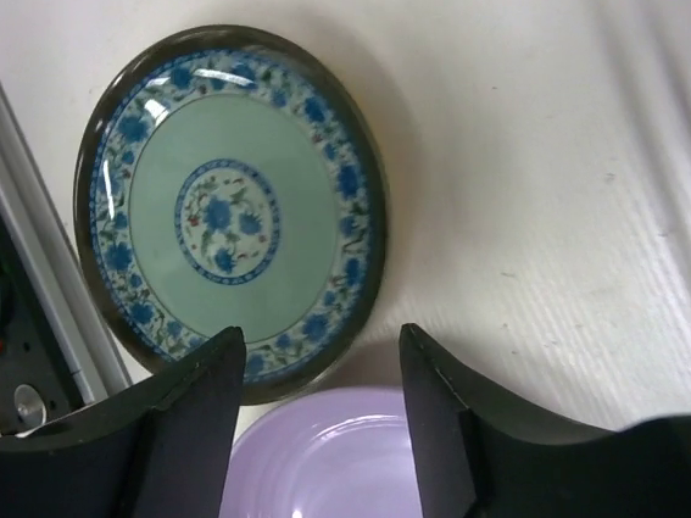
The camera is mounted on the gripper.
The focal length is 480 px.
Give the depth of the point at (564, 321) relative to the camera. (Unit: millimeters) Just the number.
159
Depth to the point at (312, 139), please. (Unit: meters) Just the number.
0.177
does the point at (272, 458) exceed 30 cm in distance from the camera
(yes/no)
No
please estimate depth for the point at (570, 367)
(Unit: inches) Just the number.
6.3
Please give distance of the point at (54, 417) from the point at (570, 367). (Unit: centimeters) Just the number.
27.8
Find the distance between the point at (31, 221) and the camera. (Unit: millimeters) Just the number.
263
